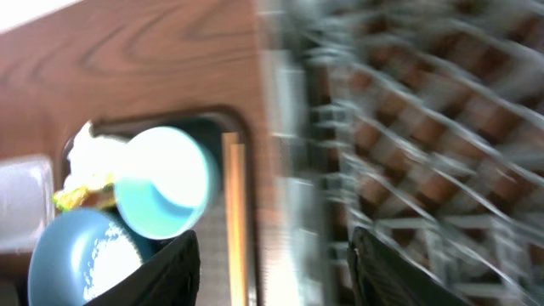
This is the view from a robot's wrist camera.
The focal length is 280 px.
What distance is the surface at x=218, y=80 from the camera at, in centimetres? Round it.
Looks like 34 centimetres.
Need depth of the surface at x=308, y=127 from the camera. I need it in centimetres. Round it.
About 27 centimetres from the camera.
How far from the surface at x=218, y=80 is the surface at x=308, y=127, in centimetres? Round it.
They're about 14 centimetres apart.
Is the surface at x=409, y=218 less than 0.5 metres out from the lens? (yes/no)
yes
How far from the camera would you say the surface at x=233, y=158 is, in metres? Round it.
Close to 0.32 metres.
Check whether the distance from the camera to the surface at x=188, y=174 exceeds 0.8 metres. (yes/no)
no
